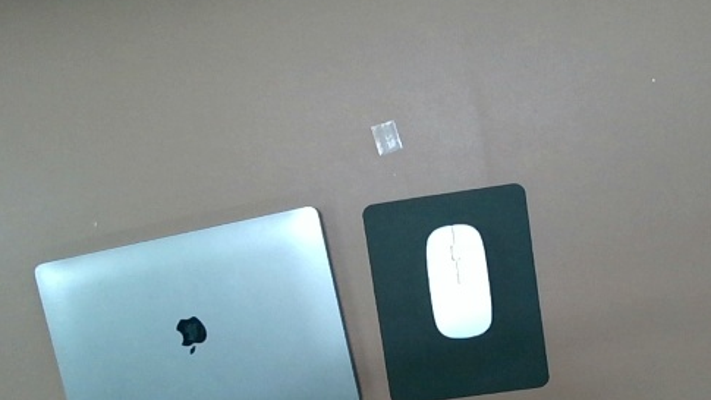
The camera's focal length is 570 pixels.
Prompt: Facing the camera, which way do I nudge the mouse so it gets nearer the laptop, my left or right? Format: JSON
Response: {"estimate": "right"}

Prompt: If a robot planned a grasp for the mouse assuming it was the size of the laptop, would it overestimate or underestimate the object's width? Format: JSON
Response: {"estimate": "overestimate"}

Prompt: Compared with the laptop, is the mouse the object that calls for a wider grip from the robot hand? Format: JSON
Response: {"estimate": "no"}

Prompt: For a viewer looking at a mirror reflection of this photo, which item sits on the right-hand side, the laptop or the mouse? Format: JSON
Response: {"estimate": "the laptop"}

